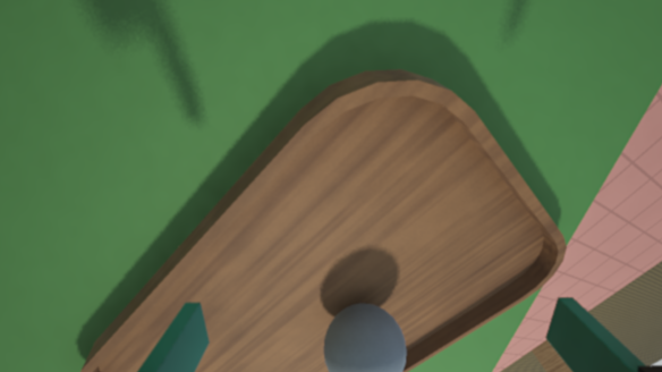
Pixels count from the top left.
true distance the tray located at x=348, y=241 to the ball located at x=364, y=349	5.0cm
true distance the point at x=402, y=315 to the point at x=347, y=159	12.4cm
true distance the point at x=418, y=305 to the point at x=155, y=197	15.5cm
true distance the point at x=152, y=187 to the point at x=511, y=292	20.5cm
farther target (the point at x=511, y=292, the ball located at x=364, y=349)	the point at x=511, y=292
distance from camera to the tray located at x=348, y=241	13.4cm
